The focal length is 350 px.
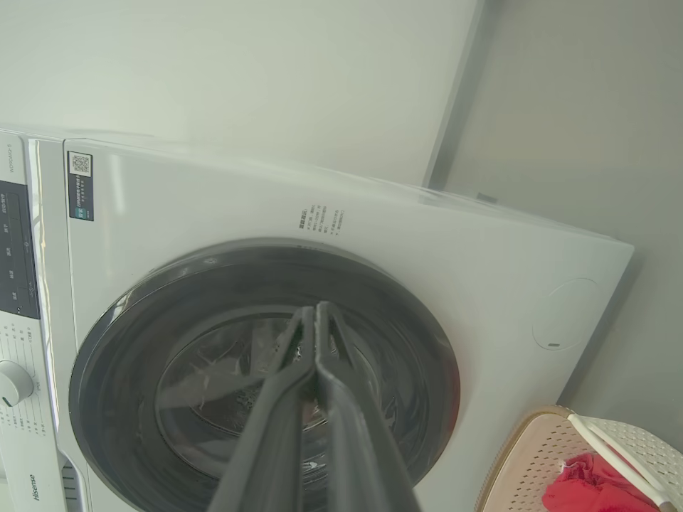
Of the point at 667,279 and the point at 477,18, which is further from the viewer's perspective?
the point at 477,18

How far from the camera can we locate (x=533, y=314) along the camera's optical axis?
0.448 m

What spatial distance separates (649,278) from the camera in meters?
0.449

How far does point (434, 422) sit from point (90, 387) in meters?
0.402

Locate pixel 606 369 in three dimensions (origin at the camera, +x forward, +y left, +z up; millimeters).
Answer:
(483, -358, -154)

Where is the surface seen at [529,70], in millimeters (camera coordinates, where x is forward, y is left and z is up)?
(701, -349, 345)

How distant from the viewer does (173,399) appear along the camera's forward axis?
1.389 feet

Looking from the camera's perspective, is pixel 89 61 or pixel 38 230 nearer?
pixel 38 230

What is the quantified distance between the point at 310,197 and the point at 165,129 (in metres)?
0.593

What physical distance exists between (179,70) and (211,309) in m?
0.621

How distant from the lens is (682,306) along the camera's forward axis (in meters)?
0.411

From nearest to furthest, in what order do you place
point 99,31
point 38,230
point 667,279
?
point 38,230 < point 667,279 < point 99,31

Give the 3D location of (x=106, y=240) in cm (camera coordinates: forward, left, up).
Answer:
(30.3, 21.4, 1.4)

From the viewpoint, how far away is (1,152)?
0.860 ft

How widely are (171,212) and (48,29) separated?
68.7 cm

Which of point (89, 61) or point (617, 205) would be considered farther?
point (89, 61)

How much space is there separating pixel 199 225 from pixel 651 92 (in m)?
0.577

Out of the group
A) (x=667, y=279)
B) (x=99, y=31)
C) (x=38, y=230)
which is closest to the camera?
(x=38, y=230)

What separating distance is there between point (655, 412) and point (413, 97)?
720 mm

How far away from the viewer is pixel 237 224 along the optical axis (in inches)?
13.03

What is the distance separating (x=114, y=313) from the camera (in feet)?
1.015

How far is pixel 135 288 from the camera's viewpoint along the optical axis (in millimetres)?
304

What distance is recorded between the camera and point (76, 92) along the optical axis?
70.3cm
